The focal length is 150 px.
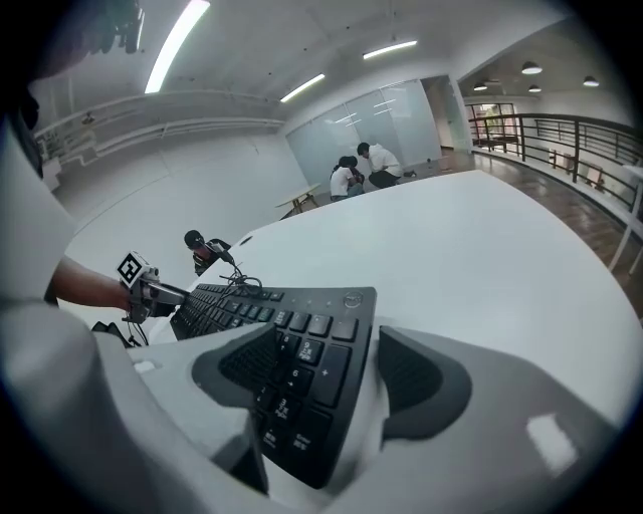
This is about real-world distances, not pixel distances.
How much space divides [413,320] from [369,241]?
0.120m

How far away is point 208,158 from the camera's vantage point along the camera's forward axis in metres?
2.044

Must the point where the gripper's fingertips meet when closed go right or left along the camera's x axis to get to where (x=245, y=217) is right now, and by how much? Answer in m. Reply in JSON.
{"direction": "left", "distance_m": 1.627}

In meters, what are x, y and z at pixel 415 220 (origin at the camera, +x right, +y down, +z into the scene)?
(0.117, -0.050, 0.184)

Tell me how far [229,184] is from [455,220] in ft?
10.979

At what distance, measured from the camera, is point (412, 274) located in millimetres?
124

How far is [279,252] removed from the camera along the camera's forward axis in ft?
0.966

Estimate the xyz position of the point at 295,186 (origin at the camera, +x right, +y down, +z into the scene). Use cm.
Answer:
(-92.3, -205.4, 408.3)

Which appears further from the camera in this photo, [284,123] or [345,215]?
[284,123]

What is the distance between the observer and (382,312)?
0.109 meters

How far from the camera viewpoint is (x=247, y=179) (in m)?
2.782

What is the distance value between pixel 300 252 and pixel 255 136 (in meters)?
4.348

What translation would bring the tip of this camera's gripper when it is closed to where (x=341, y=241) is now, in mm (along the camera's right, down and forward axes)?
(27, -77, 117)

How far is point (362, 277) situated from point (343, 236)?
101 millimetres

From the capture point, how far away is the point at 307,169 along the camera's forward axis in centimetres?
409.8

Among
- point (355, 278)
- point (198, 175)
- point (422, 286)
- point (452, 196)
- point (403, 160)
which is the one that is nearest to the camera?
point (422, 286)

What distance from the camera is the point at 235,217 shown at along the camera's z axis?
2.550 metres

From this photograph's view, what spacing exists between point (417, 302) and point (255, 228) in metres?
3.303

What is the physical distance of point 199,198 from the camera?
1.970m

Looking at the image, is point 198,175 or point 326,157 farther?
point 326,157

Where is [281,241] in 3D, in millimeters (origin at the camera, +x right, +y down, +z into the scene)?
(-108, -37, 346)

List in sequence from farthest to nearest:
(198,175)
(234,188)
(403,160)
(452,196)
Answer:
(403,160) > (234,188) > (198,175) > (452,196)

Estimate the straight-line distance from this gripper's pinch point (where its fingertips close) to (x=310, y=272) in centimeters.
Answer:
9.5

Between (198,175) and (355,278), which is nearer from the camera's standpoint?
(355,278)

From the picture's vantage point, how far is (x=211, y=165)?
2.104 meters

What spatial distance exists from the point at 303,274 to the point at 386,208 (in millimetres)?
182
